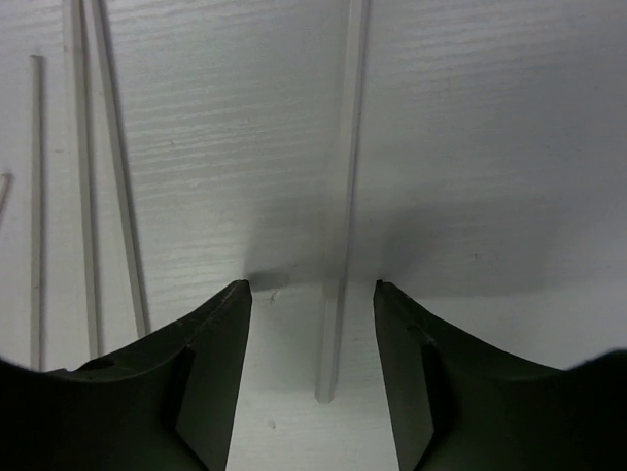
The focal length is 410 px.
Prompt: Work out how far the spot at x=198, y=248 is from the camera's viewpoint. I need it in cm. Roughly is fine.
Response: 15 cm

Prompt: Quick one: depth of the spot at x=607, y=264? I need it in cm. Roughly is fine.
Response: 14 cm

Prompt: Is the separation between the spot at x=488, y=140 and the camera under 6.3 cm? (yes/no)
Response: no

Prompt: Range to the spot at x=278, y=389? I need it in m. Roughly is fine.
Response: 0.17 m

